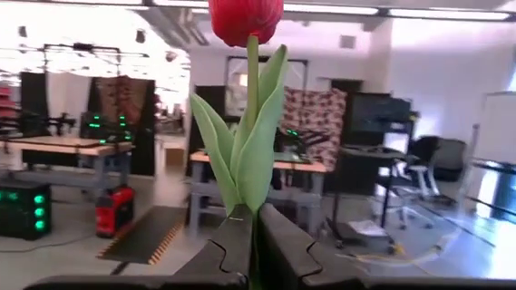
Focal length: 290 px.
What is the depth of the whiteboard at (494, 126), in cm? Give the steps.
Physical size ~ 84.9 cm
Endpoints: (494, 93), (494, 160)
Apparent size = 160 - 93 = 67 px
Depth = focal length * physical size / apparent size = 290 * 84.9 / 67 = 367.5 cm
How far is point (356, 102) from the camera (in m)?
2.717
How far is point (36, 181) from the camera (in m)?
2.922
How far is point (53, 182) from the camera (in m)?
2.922
